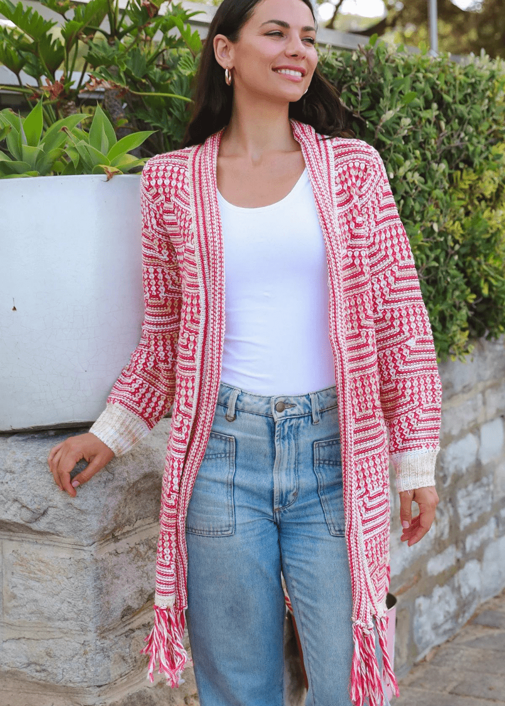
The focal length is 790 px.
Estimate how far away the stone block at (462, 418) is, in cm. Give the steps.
Opposite edges: (481, 392), (440, 445)
True span: about 30.5 cm
Span in pixels = sqrt((481 - 440)^2 + (445 - 392)^2) = 67 px
Distance = focal length * true span / span in pixels = 790 * 30.5 / 67 = 359.6 cm
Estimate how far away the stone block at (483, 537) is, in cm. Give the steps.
Opposite edges: (465, 548), (497, 523)
True span: about 19.5 cm
Span in pixels = sqrt((497 - 465)^2 + (548 - 523)^2) = 41 px
Distance = focal length * true span / span in pixels = 790 * 19.5 / 41 = 375.7 cm
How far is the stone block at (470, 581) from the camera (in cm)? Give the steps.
Opposite edges: (472, 559), (472, 609)
True span: about 24.2 cm
Span in pixels = 609 - 559 = 50 px
Distance = focal length * true span / span in pixels = 790 * 24.2 / 50 = 382.4 cm
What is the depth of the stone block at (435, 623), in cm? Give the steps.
Opposite edges: (435, 586), (435, 644)
True span: about 26.1 cm
Span in pixels = 644 - 586 = 58 px
Distance = focal length * true span / span in pixels = 790 * 26.1 / 58 = 355.5 cm
